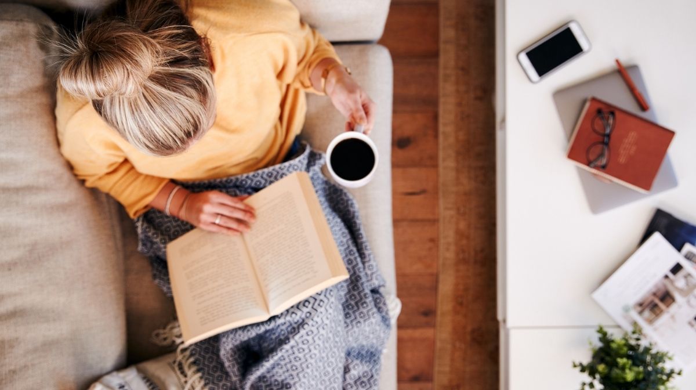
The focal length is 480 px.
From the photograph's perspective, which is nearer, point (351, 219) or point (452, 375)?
point (351, 219)

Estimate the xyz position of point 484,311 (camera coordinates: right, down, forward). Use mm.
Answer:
(419, 360, 1485)

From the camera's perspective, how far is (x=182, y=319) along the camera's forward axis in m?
0.93

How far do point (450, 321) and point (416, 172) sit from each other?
47cm

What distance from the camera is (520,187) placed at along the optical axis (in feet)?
3.22

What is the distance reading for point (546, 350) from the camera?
998mm

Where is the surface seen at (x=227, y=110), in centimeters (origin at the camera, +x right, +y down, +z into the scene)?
(-23, -16, 91)

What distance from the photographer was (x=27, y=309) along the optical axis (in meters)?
0.84

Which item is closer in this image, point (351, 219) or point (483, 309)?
point (351, 219)

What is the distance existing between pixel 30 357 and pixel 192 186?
1.38 feet

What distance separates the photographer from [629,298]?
96 centimetres

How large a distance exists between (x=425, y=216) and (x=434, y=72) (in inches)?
17.8

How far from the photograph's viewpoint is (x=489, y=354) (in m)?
1.48

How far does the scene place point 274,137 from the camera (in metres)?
1.06

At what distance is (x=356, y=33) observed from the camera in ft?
3.64

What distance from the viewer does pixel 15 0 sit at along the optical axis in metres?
0.89

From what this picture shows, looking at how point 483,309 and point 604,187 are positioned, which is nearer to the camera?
point 604,187

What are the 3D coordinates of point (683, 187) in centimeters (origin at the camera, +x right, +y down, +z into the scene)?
(67, -2, 97)

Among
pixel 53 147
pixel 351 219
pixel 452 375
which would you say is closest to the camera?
pixel 53 147

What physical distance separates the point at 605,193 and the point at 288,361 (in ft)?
2.33

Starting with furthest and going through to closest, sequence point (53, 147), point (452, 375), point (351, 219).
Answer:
point (452, 375) → point (351, 219) → point (53, 147)

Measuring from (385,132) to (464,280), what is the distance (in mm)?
613

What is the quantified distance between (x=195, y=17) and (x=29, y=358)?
2.11 ft
